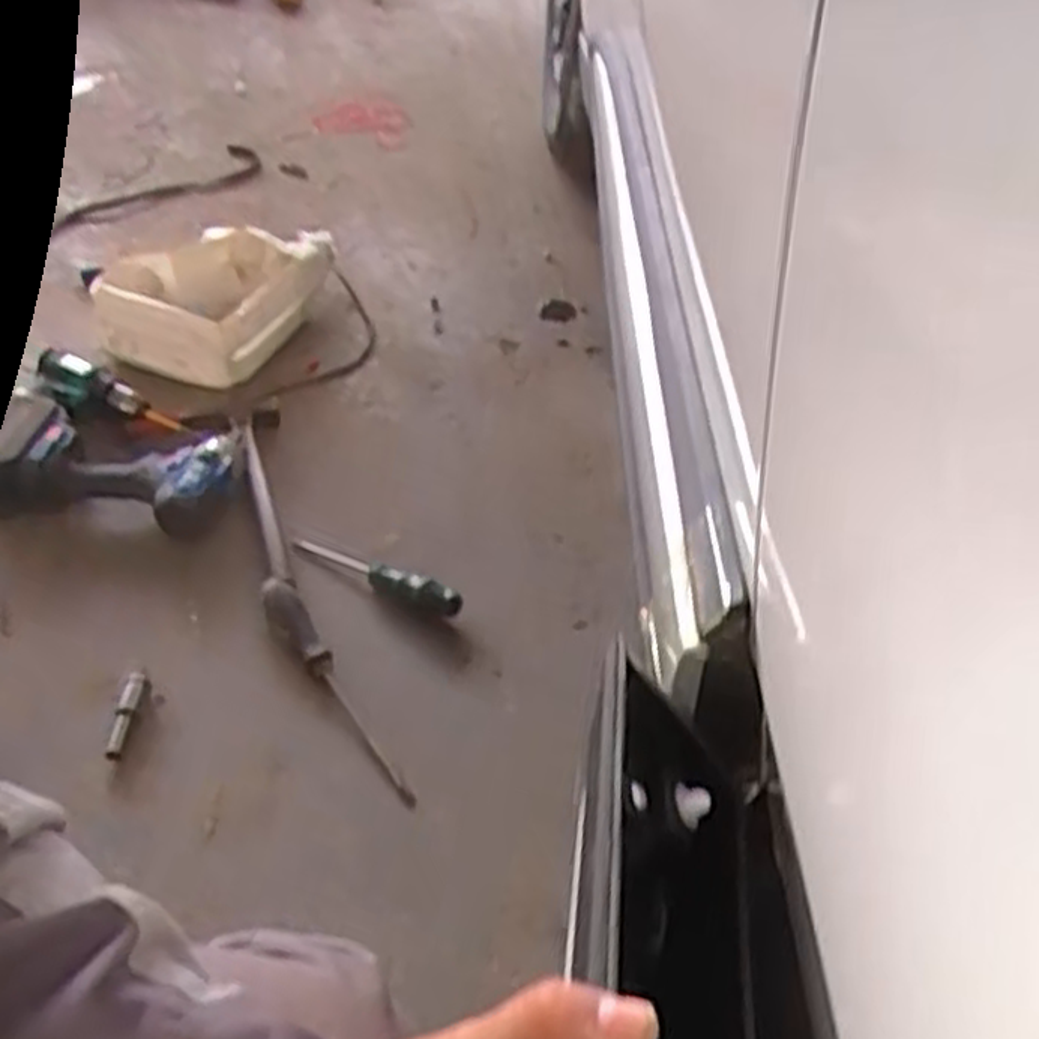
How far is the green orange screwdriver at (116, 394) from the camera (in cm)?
119.5
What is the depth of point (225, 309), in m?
1.279
